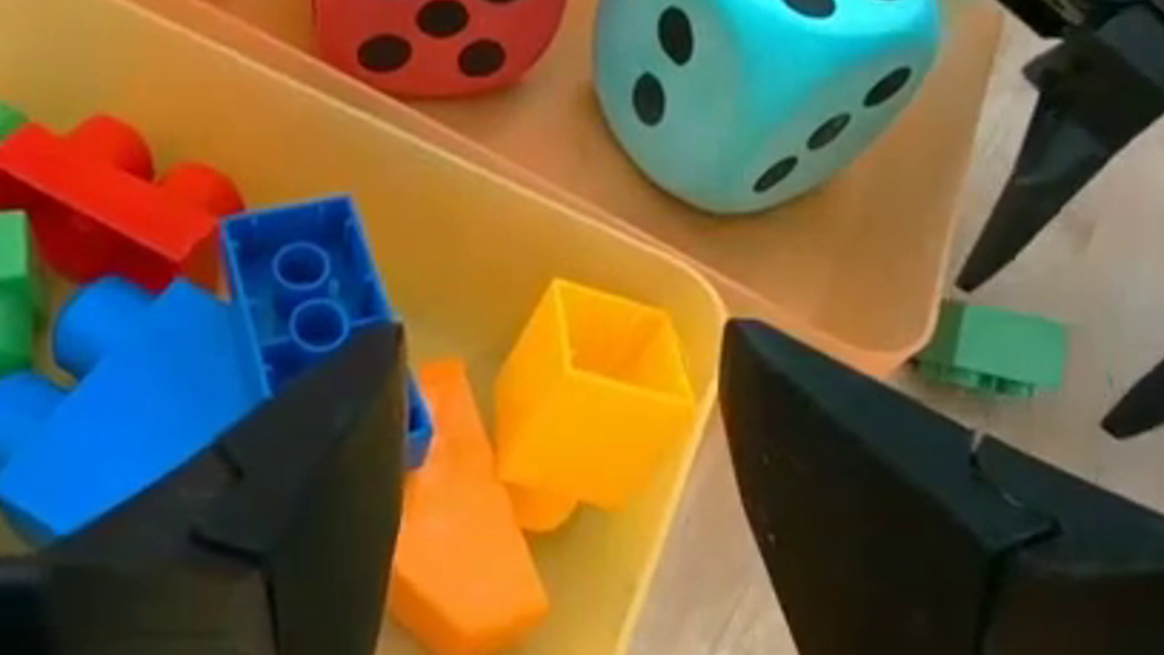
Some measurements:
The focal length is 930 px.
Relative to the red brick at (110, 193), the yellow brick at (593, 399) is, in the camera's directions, 121 millimeters right, 44 millimeters down and 46 millimeters back.
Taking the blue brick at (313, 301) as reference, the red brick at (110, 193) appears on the left side in the photo.
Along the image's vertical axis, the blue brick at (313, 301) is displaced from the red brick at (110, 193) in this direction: down.
